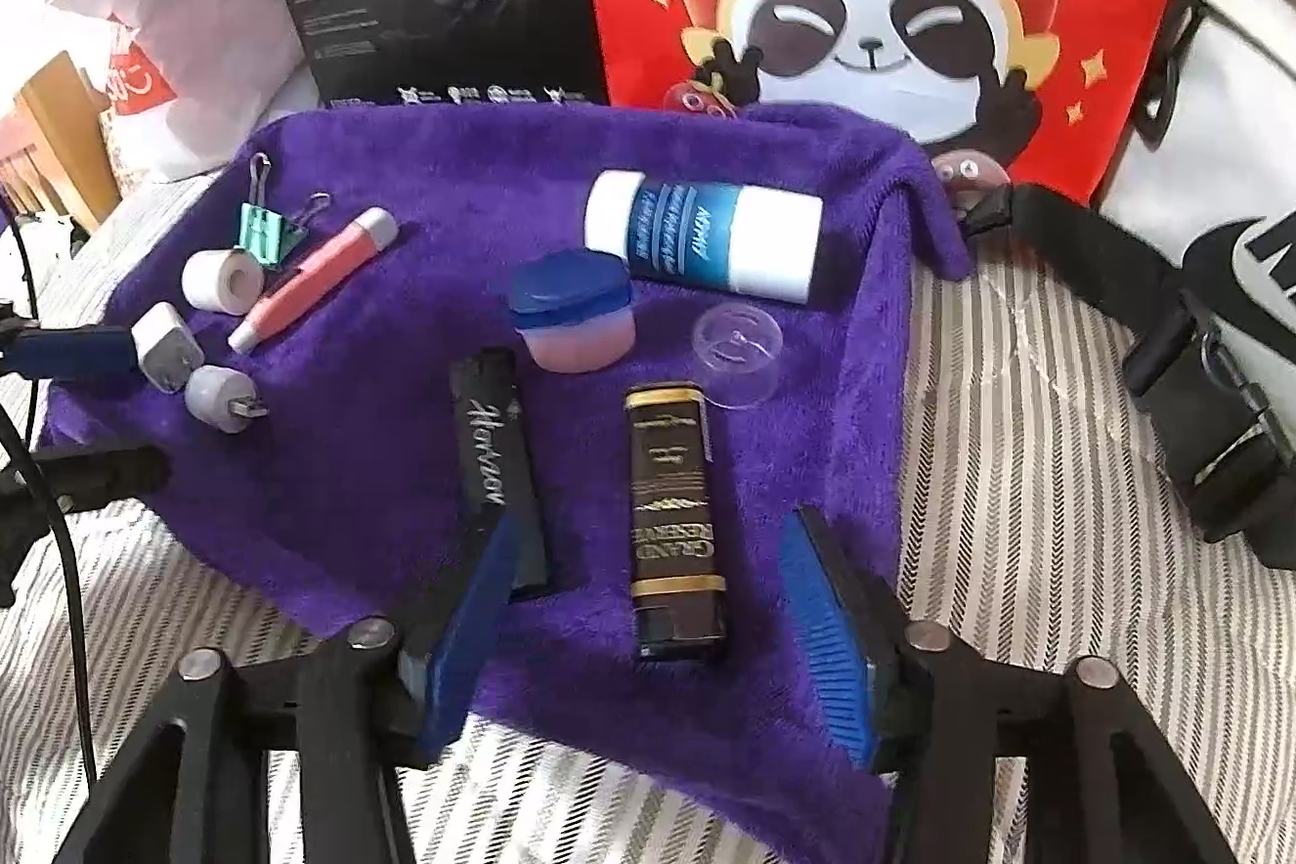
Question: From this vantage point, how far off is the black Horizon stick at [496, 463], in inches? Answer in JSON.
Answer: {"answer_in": 6.3}

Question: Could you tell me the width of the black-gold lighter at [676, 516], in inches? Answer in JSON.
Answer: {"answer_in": 0.8}

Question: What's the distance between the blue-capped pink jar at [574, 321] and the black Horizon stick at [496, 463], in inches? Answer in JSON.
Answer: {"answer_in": 1.8}

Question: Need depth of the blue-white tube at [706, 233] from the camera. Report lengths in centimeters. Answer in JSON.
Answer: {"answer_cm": 18.3}

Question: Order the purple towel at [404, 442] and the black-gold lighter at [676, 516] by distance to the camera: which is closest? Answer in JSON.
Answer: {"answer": "black-gold lighter"}

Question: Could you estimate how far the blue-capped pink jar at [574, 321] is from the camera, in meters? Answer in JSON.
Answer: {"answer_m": 0.169}

